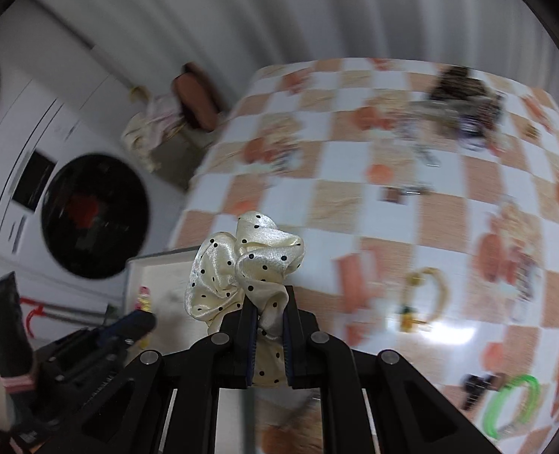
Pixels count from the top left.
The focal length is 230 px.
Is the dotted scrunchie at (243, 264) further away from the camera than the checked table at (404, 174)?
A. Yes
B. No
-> B
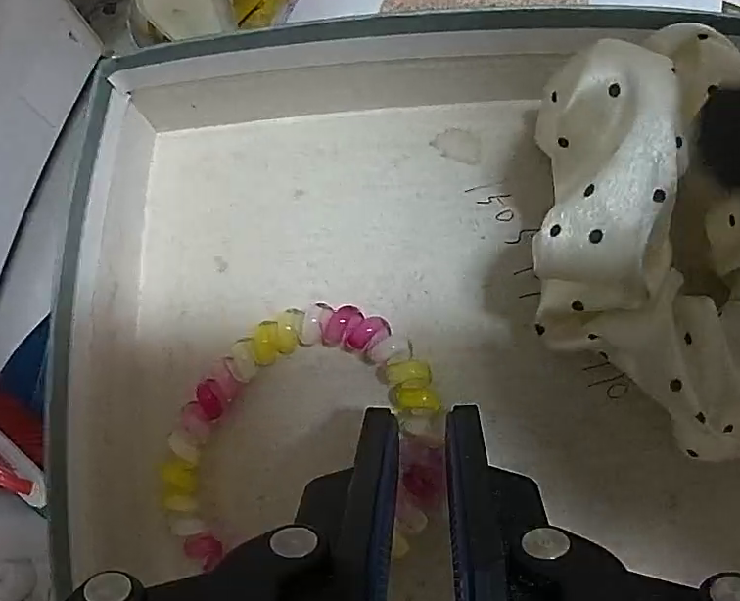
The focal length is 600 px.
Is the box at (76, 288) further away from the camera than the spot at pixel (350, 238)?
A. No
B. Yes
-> A
